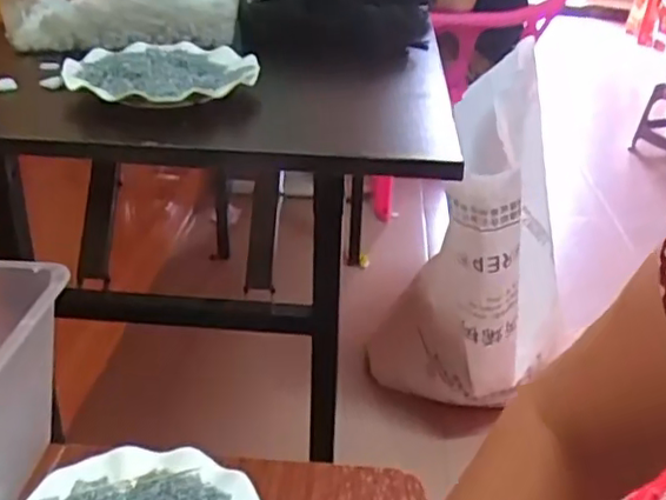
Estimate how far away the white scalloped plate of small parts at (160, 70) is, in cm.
68.8
